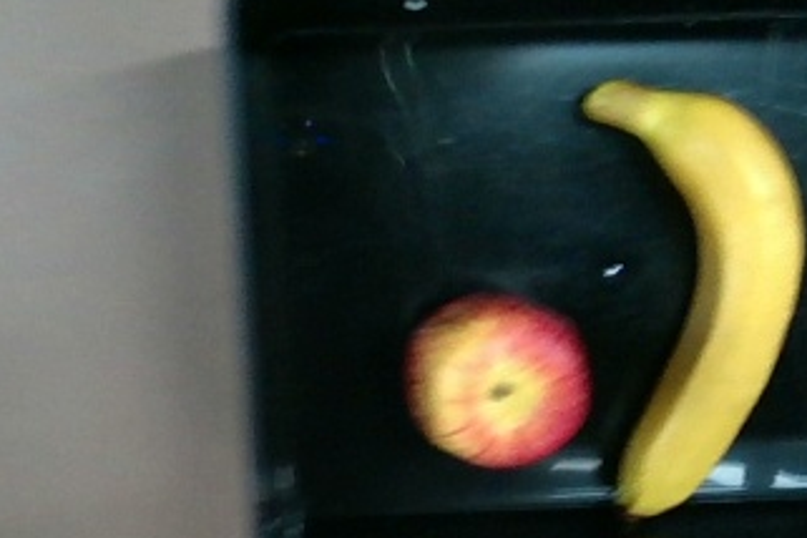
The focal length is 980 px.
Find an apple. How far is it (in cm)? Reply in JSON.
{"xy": [499, 368], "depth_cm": 38.3}
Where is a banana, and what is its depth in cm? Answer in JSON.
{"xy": [722, 157], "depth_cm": 39.1}
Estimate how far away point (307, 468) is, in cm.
46.6
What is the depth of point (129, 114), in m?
0.42
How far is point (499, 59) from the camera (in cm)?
41.5
